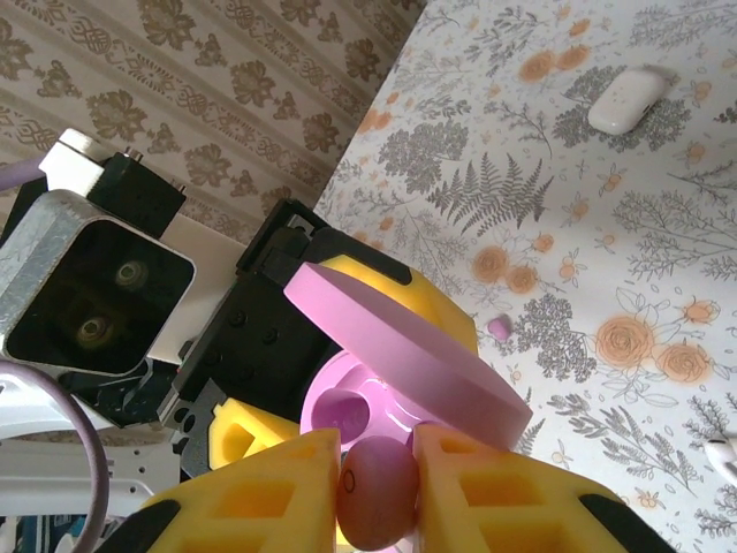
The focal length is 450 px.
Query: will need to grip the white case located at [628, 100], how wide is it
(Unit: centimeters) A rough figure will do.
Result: 4
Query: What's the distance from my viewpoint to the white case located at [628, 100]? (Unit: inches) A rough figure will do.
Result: 15
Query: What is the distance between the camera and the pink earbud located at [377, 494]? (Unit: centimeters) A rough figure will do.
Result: 8
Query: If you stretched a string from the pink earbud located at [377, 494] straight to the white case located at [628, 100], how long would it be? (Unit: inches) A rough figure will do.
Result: 17
